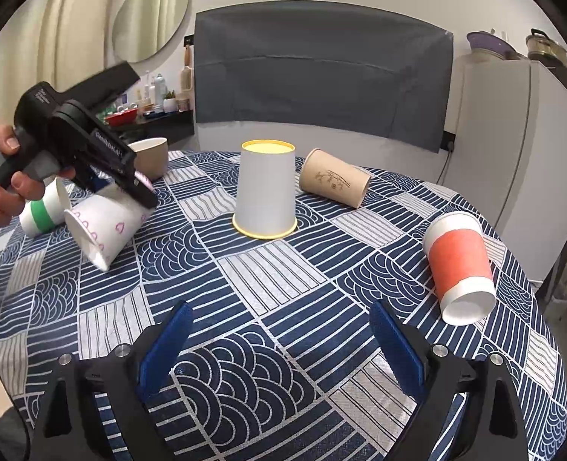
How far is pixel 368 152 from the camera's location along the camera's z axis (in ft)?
3.081

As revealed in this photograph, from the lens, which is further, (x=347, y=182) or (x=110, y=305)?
(x=347, y=182)

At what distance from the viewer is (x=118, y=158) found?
142 millimetres

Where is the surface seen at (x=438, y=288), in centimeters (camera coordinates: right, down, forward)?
(14.1, 5.1, 17.3)

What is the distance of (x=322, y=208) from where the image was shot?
31.3cm

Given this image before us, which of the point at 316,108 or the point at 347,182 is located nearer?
the point at 347,182

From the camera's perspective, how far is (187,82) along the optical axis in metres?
0.907

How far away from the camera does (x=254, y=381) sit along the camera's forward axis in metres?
0.123

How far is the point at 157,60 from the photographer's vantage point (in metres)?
0.843

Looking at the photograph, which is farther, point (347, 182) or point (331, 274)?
point (347, 182)

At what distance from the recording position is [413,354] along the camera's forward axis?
0.067 meters

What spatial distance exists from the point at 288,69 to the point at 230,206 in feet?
2.742

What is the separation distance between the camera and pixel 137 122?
0.807 m

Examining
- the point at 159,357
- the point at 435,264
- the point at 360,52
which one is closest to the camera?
the point at 159,357

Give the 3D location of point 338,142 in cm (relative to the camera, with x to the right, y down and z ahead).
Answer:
(24.3, -38.7, 94.9)

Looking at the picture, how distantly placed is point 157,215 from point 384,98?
94.9cm

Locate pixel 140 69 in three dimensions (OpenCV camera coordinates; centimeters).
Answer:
(-77.5, -90.0, 86.3)

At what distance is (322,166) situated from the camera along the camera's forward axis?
30.2cm

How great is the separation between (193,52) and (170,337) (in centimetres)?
123.8

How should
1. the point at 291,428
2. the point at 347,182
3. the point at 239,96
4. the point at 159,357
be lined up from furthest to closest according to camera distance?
the point at 239,96 → the point at 347,182 → the point at 291,428 → the point at 159,357

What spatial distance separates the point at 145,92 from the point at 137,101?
0.071 m

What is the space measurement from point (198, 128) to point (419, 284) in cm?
116.8

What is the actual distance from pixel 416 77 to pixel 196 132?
42.40 inches
